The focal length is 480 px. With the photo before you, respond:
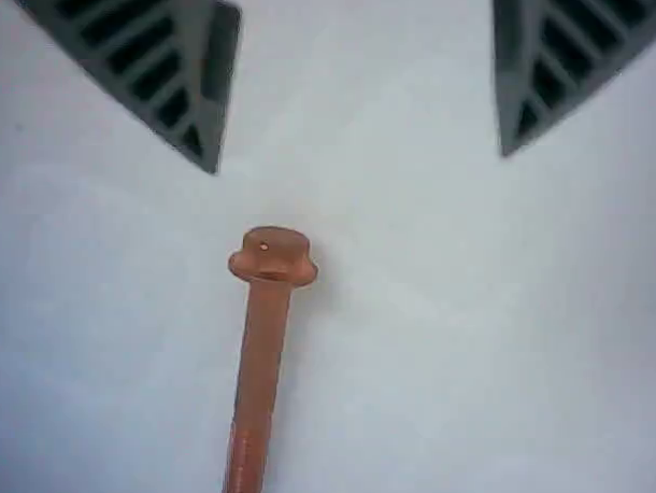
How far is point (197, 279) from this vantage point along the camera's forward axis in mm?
230

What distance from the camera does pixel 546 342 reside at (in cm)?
22.3

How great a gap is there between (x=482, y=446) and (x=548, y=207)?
4.46 inches

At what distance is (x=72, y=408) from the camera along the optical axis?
21.6cm

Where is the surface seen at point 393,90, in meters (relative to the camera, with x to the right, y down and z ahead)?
(0.032, -0.075, 0.236)

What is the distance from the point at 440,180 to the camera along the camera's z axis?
0.756 ft

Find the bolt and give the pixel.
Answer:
(264, 346)

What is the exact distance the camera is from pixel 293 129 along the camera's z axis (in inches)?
9.32

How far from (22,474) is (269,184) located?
16.7cm

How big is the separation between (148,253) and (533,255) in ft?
0.593

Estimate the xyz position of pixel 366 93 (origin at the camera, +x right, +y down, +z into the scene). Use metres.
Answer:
(0.018, -0.074, 0.236)

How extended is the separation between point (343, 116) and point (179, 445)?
16.8 centimetres

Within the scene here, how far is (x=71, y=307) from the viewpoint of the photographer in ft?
0.740

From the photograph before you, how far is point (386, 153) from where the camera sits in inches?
9.17

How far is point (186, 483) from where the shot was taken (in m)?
0.211
